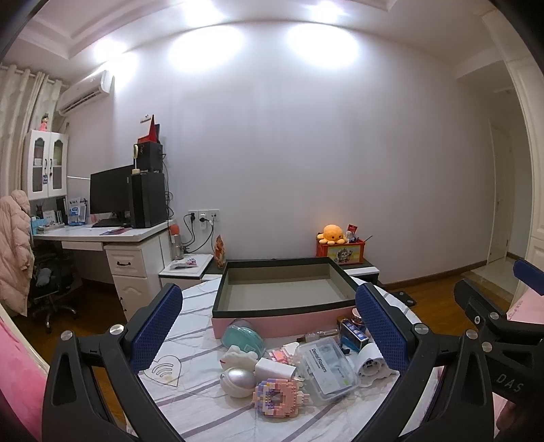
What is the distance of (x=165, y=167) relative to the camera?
148.4 cm

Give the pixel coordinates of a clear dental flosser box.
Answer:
(328,369)

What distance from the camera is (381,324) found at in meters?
0.07

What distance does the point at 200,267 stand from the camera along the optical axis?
1.35 metres

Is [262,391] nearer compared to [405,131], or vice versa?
[262,391]

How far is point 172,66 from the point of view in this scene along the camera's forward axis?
132.4cm

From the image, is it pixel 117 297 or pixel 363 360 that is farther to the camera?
pixel 117 297

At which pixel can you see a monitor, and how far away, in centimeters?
[111,194], 134.1 centimeters

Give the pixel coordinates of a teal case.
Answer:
[243, 337]

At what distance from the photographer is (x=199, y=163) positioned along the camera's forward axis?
1.49 meters

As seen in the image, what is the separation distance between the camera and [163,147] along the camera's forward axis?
4.784 ft

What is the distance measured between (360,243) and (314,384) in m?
1.35

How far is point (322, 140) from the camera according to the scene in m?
1.47

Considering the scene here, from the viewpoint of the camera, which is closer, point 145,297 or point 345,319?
point 345,319

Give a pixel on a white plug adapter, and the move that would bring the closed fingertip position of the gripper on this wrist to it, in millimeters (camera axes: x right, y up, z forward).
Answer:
(275,369), offset (11, -150, 89)

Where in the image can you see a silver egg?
(238, 381)

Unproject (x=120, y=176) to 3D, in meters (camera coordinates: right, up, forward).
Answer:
(-1.149, 0.367, 1.321)

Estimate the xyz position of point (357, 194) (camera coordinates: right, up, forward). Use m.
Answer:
(0.720, 0.232, 1.551)

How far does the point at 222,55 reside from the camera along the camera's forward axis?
1.32m

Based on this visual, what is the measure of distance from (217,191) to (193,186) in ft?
0.63

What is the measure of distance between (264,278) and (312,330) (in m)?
0.24

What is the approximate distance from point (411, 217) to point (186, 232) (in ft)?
6.41
